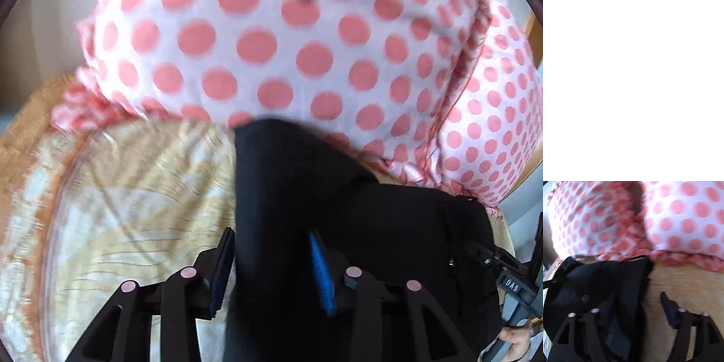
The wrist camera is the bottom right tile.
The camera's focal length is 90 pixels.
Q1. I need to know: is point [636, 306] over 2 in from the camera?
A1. Yes.

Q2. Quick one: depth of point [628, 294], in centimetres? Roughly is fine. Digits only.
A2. 11

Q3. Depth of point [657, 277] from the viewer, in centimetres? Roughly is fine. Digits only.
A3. 15

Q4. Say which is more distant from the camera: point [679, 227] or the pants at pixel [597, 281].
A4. pants at pixel [597, 281]

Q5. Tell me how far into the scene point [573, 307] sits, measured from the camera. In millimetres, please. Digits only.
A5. 134

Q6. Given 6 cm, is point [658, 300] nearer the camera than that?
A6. No.

